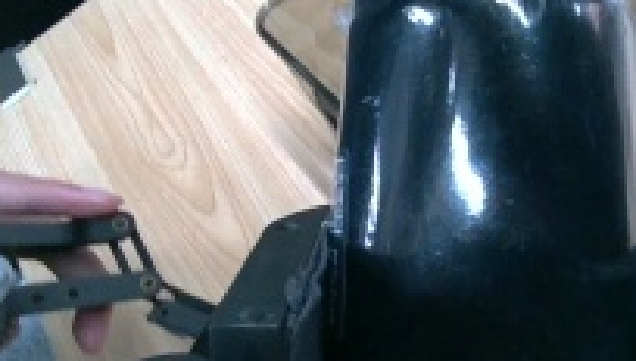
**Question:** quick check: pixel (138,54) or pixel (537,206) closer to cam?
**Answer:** pixel (537,206)

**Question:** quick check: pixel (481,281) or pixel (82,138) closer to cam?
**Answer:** pixel (481,281)

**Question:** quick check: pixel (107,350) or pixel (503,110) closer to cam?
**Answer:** pixel (503,110)

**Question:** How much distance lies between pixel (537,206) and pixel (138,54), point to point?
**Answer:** 15.3 inches

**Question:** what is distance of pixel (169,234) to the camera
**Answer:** 13.6 inches

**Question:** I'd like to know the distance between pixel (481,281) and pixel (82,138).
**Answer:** 14.6 inches

